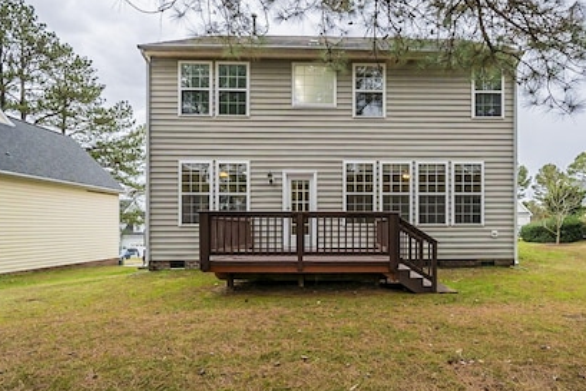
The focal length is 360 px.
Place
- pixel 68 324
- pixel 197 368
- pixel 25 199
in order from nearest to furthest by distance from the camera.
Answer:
pixel 197 368 < pixel 68 324 < pixel 25 199

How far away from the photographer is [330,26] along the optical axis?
4651mm

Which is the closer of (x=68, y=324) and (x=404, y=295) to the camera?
(x=68, y=324)

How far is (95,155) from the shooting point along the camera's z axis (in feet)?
79.6

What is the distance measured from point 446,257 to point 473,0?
658 centimetres

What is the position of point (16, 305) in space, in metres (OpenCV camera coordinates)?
(-4.44, 1.86, 6.61)

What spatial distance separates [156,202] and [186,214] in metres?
0.77

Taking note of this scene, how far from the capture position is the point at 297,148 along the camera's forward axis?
963cm

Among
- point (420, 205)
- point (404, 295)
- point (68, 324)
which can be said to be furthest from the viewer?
point (420, 205)

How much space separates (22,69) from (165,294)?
20713 mm

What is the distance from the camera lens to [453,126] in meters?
9.23

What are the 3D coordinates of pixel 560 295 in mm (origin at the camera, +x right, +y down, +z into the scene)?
(4585, 1714, 5444)

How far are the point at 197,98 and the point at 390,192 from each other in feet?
18.2

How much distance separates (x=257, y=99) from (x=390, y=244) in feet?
18.2

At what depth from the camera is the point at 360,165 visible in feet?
30.9

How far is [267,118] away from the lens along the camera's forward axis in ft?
32.0

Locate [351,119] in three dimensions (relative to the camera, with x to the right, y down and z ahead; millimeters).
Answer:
(1609, -1950, 9516)

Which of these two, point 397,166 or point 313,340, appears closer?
point 313,340

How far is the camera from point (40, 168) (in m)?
14.4

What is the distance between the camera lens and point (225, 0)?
443cm

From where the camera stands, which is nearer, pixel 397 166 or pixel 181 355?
pixel 181 355

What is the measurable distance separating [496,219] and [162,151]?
886cm

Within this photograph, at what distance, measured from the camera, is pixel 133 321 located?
504 cm
